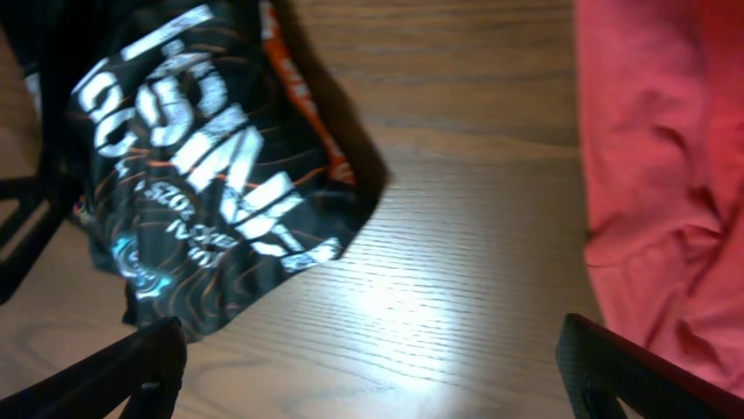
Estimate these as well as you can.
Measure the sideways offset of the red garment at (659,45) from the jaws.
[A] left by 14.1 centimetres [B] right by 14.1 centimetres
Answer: B
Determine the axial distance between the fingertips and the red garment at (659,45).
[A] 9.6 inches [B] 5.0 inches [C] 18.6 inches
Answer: B
